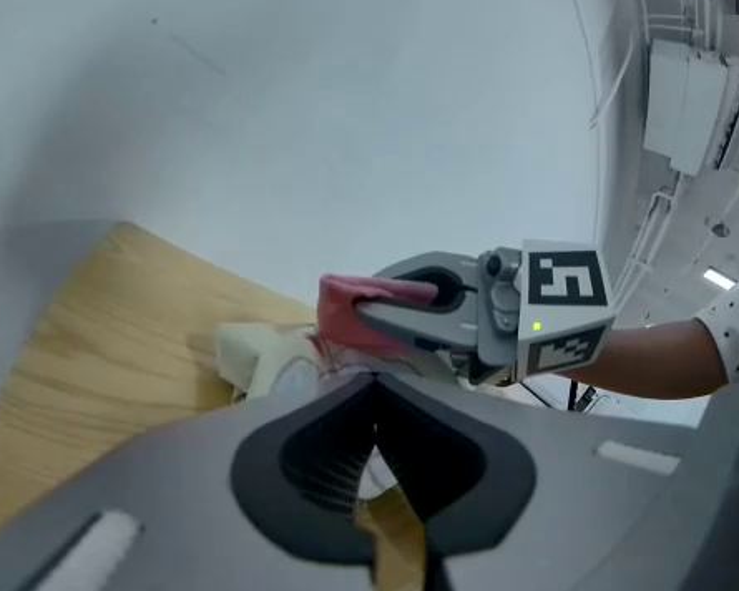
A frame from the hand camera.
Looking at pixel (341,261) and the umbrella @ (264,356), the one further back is pixel (341,261).
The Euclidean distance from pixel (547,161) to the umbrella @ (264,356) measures 1047 millimeters.
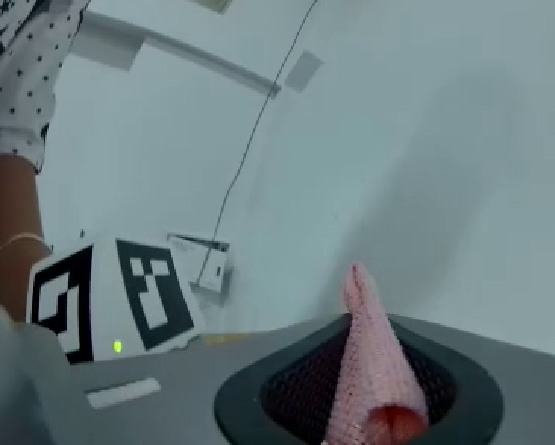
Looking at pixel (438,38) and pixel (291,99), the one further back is pixel (291,99).
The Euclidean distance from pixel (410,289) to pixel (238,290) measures 923 millimeters.
